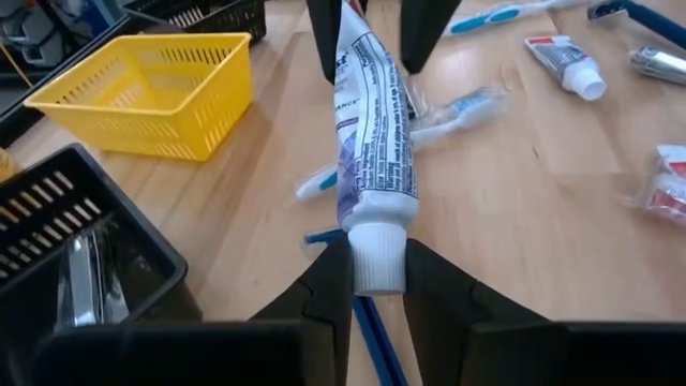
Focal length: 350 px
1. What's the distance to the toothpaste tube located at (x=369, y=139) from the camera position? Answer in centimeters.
around 10.2 cm
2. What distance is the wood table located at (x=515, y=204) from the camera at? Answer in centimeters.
around 20.6 cm
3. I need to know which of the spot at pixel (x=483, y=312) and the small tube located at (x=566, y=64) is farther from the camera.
the small tube located at (x=566, y=64)
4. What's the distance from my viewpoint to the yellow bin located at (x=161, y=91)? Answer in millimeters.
around 354 mm
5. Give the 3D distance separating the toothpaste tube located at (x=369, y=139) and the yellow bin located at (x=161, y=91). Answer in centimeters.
around 33.2 cm
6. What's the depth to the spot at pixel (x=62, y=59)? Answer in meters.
around 2.314 m
